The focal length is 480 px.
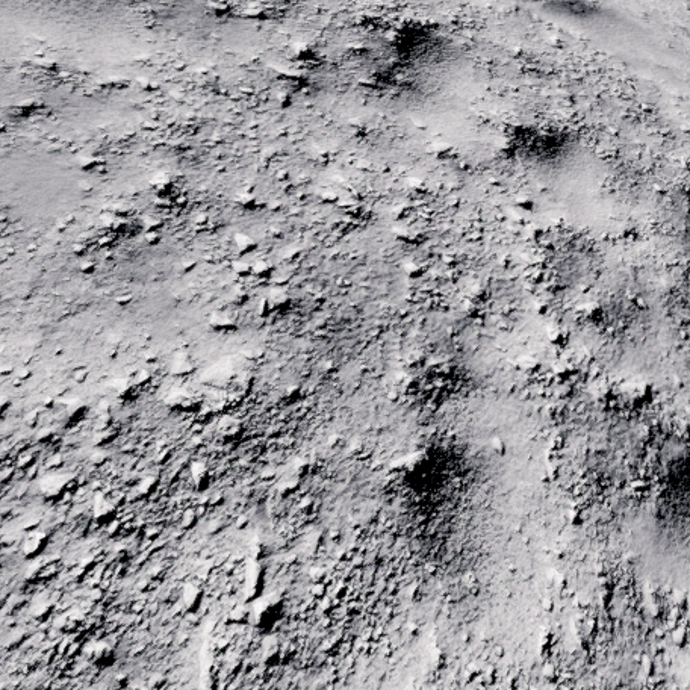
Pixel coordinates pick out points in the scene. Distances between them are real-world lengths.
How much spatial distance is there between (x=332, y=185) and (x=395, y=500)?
1403 millimetres

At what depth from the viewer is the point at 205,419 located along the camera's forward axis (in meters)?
1.56

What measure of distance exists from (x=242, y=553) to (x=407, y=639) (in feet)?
1.79

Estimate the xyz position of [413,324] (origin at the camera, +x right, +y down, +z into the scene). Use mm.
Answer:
(279, -90, 2022)

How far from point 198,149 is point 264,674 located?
1922mm

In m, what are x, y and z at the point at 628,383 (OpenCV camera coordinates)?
(1.27, 0.17, 2.27)

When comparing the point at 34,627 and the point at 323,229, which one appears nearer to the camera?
the point at 34,627

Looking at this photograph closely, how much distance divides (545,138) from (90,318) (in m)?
2.83

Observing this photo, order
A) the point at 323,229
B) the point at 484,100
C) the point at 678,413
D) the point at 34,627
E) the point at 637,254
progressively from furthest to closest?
1. the point at 484,100
2. the point at 637,254
3. the point at 678,413
4. the point at 323,229
5. the point at 34,627

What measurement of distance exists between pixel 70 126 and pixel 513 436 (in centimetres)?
216

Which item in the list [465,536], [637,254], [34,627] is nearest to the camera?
[34,627]

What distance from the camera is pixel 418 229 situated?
2289mm

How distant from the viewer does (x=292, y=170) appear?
2.18 meters

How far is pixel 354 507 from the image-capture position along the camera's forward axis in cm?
160

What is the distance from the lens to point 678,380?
239 cm

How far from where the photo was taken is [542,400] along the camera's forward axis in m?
2.06

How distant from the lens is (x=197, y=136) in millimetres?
2071

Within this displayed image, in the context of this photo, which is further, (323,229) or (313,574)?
(323,229)

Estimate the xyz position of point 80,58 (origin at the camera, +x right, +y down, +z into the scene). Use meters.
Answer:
(-1.19, -1.29, 2.04)

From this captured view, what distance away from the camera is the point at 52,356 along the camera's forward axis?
1.47 metres

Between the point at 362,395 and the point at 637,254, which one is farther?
the point at 637,254

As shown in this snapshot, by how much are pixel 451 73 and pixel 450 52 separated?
24cm

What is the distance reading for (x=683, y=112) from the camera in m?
3.90
